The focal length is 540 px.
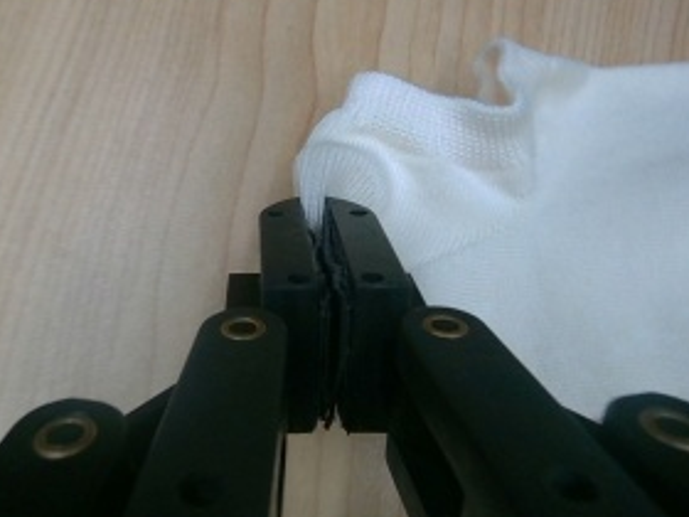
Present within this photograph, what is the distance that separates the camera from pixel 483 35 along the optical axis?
15.1 cm

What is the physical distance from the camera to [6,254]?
4.88 inches

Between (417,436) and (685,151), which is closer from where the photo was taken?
(417,436)

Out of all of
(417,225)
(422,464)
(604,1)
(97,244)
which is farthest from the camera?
(604,1)

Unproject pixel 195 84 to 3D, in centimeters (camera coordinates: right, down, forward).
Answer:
(-4.0, -4.7, 14.0)

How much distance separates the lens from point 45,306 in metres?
0.121

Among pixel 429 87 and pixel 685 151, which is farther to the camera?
pixel 429 87

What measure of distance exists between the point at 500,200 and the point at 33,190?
0.112 meters

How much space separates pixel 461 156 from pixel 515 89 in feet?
0.067

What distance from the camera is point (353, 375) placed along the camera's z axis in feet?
0.281

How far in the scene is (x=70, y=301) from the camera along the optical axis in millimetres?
122

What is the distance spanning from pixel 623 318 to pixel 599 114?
1.65 inches

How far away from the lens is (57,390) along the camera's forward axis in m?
0.117

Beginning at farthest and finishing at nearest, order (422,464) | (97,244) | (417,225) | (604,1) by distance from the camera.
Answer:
(604,1)
(97,244)
(417,225)
(422,464)

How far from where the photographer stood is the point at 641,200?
11.1 centimetres

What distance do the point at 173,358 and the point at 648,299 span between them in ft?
0.323

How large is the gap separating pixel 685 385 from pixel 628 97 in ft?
0.190

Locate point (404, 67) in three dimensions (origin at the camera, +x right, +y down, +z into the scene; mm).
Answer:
(16, -51, 146)

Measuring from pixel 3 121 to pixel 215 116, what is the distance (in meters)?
0.058

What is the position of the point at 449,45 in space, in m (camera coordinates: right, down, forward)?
(0.028, -0.058, 0.149)

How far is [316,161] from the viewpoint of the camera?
104 millimetres

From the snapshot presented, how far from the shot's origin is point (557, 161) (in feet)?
0.367

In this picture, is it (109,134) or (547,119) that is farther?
(109,134)
